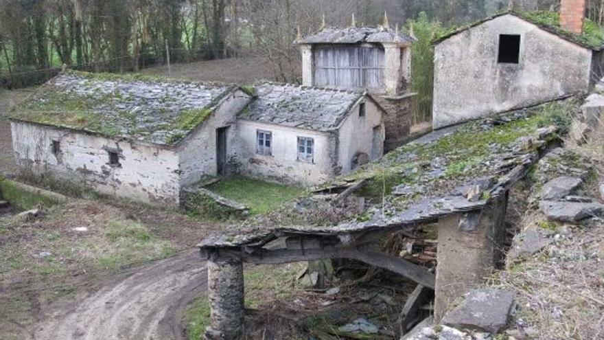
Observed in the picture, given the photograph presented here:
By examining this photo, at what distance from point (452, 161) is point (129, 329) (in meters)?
7.49

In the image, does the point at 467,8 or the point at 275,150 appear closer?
the point at 275,150

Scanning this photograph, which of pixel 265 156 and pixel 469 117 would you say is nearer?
pixel 469 117

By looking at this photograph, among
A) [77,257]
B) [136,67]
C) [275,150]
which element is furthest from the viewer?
[136,67]

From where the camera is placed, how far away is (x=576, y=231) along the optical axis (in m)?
7.45

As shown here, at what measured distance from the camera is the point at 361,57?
27.3m

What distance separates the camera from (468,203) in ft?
31.0

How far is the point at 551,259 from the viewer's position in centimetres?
685

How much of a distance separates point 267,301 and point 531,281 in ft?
27.7

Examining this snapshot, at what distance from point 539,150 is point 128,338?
878 cm

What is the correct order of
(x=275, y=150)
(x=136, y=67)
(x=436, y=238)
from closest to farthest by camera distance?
1. (x=436, y=238)
2. (x=275, y=150)
3. (x=136, y=67)

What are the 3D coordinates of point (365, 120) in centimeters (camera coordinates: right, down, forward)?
(234, -182, 2411)

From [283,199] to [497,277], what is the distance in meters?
15.2

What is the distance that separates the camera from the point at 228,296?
12.1 metres

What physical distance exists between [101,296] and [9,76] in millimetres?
26839

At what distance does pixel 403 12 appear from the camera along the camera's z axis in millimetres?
48969

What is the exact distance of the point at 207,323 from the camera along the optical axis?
1355 centimetres

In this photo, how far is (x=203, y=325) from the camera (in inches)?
531

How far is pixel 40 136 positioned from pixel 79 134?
2.22 m

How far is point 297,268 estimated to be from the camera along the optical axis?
1567cm

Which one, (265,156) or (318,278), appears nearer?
(318,278)

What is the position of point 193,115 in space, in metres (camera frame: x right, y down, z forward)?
(-3.66, -1.86, 22.16)

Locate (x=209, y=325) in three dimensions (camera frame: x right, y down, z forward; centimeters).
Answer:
(-180, 304, 1273)
